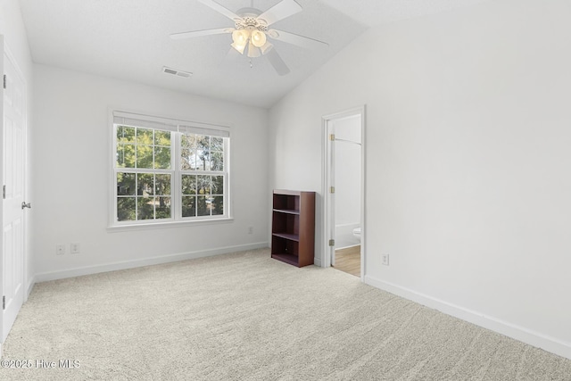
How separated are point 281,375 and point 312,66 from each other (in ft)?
11.5

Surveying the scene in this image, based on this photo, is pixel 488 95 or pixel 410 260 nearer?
pixel 488 95

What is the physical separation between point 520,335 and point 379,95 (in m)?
2.46

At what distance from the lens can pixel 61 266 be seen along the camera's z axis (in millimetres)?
3510

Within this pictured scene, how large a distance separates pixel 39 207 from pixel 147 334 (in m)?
2.22

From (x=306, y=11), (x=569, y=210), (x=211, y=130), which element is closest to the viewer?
(x=569, y=210)

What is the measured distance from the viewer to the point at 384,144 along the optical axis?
322cm

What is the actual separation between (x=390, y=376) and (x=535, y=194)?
1659 mm

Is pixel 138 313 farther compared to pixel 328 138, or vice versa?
pixel 328 138

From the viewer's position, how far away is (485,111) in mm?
2436

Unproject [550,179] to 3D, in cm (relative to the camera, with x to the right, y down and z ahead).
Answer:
(187, -8, 211)

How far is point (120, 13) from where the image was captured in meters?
2.78

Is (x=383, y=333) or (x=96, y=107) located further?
(x=96, y=107)

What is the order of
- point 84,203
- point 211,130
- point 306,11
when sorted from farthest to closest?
point 211,130 > point 84,203 > point 306,11

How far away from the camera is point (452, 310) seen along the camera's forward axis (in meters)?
2.65

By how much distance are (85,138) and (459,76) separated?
13.3 ft

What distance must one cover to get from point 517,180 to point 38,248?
4.72 metres

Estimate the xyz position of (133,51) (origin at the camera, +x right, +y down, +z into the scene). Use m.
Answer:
(-1.66, -1.52, 3.29)

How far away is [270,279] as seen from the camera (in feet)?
11.6

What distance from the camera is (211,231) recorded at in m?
4.61

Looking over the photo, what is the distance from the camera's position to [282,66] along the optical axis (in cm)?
245

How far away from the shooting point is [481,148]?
247 centimetres

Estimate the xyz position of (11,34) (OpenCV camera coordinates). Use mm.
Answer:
(-2106, -1199, 2305)
